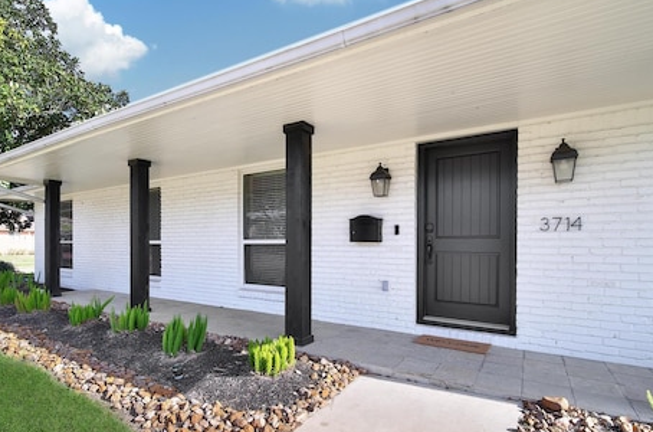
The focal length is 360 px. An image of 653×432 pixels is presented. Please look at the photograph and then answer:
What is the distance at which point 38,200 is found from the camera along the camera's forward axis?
8.02 m

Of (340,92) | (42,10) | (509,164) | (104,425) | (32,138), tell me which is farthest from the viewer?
(42,10)

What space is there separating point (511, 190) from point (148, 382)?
393 cm

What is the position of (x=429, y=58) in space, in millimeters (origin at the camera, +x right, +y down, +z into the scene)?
(681, -1043, 2548)

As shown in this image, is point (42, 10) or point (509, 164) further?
point (42, 10)

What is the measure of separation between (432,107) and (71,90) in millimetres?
10796

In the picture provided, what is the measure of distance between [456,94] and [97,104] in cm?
1128

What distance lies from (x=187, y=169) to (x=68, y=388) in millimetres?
3957

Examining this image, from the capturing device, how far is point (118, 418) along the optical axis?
7.33 feet

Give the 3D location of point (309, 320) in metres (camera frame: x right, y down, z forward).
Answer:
(-0.18, 1.10, 3.72)

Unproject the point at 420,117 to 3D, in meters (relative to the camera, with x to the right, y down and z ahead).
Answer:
(0.93, -0.97, 3.74)

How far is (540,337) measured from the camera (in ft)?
12.0

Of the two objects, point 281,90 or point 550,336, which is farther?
point 550,336

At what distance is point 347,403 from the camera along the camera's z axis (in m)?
2.47

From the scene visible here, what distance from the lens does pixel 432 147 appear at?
4.41m

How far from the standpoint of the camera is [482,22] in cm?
216

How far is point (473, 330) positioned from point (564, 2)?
3077 millimetres

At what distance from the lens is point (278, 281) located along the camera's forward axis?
5.43 metres

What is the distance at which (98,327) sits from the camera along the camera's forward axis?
416cm

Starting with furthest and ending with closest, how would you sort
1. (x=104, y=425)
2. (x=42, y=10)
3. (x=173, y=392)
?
(x=42, y=10), (x=173, y=392), (x=104, y=425)

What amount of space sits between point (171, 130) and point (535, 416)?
407 cm

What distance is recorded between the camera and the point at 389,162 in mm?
4546
